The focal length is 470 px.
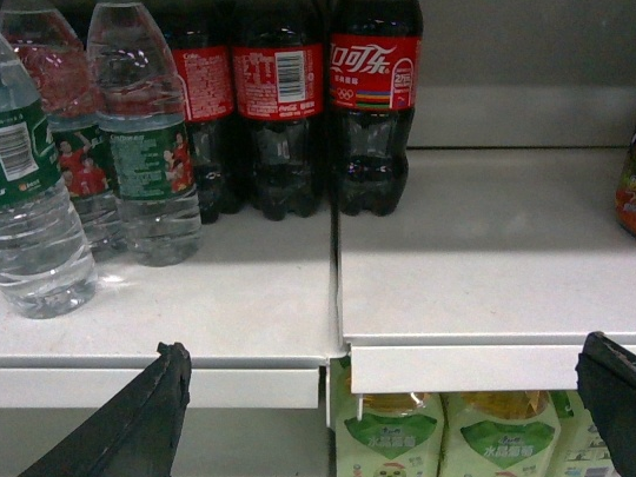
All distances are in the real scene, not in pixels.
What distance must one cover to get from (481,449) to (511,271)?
0.516ft

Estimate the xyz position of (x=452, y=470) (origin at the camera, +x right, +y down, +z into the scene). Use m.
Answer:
(0.121, 0.208, 0.408)

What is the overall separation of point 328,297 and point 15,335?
0.219 meters

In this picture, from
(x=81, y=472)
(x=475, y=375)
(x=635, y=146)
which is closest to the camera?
(x=81, y=472)

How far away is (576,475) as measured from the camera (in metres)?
0.437

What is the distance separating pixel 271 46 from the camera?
0.374 metres

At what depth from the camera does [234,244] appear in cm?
42.7

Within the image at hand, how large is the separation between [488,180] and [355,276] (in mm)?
241

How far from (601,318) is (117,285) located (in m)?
0.359

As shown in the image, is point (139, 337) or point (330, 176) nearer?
point (139, 337)

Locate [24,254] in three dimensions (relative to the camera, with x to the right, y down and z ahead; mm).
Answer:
(-192, 11, 312)

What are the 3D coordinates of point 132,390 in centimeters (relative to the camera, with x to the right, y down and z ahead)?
(-3.3, 2.7, 8.4)

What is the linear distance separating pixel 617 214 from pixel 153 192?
1.324 ft

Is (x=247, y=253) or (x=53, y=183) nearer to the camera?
(x=53, y=183)

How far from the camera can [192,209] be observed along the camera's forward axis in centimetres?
39.3

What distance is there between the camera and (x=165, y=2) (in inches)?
14.79

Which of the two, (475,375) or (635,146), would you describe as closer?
(475,375)

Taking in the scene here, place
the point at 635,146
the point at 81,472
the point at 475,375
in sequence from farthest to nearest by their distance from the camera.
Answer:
the point at 635,146 → the point at 475,375 → the point at 81,472

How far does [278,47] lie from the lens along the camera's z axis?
374mm

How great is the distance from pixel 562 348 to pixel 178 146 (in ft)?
1.001

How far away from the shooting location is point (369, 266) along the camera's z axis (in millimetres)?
379

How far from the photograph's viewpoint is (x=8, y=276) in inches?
12.52

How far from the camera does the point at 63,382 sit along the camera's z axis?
30.8cm
